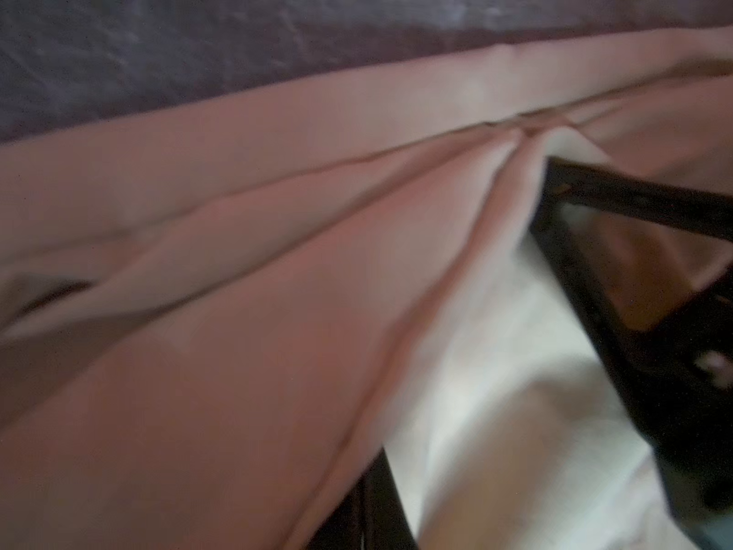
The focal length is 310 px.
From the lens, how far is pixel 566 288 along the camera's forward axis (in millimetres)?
101

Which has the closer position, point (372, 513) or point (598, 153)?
point (372, 513)

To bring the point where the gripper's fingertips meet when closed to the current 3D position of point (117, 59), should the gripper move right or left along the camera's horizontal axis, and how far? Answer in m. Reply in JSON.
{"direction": "left", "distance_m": 0.056}

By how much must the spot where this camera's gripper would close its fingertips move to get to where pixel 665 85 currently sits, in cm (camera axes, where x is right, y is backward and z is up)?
(10.8, -1.6, 11.3)

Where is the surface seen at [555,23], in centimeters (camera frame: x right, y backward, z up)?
(6.4, -10.4, 8.0)

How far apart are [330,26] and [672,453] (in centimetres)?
13.5

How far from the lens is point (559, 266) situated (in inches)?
4.04

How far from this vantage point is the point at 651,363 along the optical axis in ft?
0.282

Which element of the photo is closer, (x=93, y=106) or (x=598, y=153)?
(x=93, y=106)

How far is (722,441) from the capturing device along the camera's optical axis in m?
0.071

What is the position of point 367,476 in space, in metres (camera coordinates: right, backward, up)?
(0.000, -0.074, -0.045)

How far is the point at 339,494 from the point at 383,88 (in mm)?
93

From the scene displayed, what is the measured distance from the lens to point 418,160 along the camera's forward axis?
0.280ft

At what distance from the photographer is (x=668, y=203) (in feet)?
0.284

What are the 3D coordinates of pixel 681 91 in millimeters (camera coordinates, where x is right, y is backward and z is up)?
(109, -108, 60)

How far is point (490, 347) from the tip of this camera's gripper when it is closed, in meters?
0.055

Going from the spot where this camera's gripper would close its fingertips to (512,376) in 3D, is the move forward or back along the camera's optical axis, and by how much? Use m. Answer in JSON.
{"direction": "forward", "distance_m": 0.022}

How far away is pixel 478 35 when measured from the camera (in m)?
0.097

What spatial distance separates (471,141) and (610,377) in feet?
0.252

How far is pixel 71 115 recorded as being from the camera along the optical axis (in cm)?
7.0

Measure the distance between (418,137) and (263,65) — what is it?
45 millimetres

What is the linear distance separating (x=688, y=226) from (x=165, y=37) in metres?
0.141

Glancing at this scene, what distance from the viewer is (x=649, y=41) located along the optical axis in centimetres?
10.7

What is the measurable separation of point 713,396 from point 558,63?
9.5 cm
